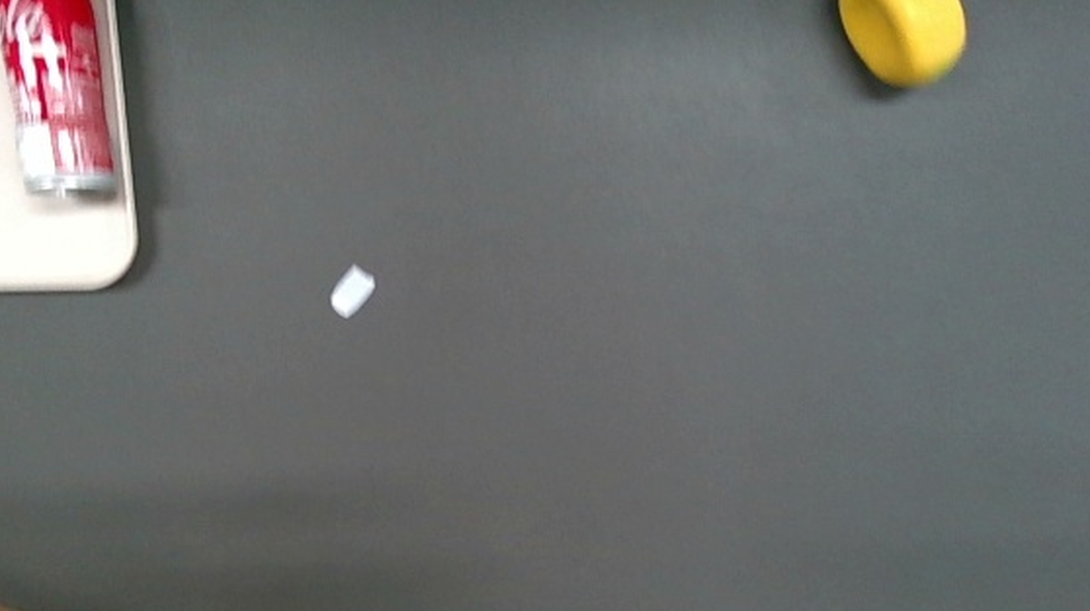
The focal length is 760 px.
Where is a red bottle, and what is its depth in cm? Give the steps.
Location: (43, 14)
Edge pixels: (9, 72), (99, 57)
Size in pixels = √((99 - 9)² + (72 - 57)²) = 91 px
True size ≈ 5.2 cm
Depth = focal length × true size / size in pixels = 760 × 5.2 / 91 = 43.4 cm
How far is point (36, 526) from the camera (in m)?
0.529
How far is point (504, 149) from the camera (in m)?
0.483
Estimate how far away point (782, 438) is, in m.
0.511
